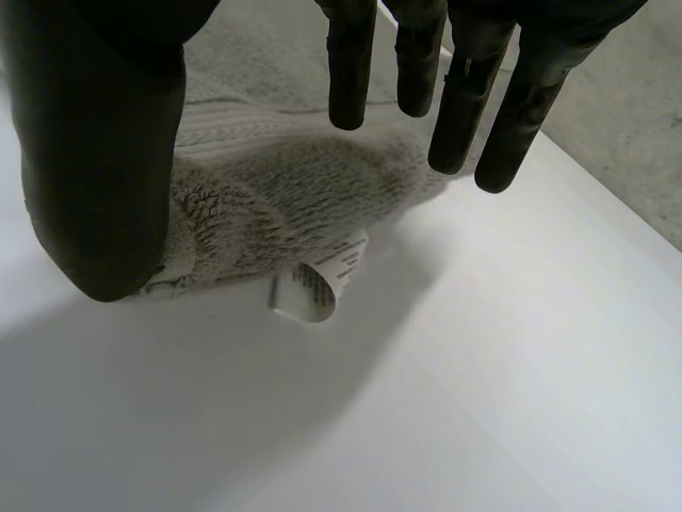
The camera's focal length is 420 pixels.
**Question:** So is the point at (562,172) further from the camera than 21cm, would you say?
**Answer:** yep

**Question:** I'd like the distance from the camera to the point at (651,160).
**Answer:** Roughly 53.2cm from the viewpoint.

**Question:** what is distance of the point at (654,22) to the camera
**Answer:** 48.7cm from the camera.

**Question:** Camera distance of the point at (634,165)?
**Answer:** It's about 54.4cm away.

